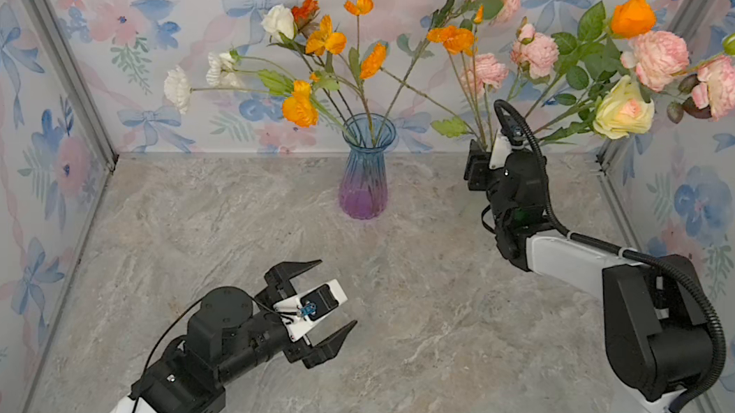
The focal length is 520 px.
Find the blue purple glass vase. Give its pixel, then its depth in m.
(363, 195), 1.083 m
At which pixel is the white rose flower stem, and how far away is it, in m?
(279, 21), 0.838 m
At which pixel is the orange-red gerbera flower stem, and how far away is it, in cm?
(303, 17), 88.3 cm
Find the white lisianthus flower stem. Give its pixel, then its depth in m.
(227, 69), 0.813 m
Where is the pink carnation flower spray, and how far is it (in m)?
(501, 3), 0.910 m
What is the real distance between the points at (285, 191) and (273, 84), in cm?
37.2
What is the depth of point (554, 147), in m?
1.270
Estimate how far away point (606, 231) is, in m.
1.097
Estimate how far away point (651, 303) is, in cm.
53.7
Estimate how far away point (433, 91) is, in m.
1.126
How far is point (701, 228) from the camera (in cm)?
96.6
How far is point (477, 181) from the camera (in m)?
0.898
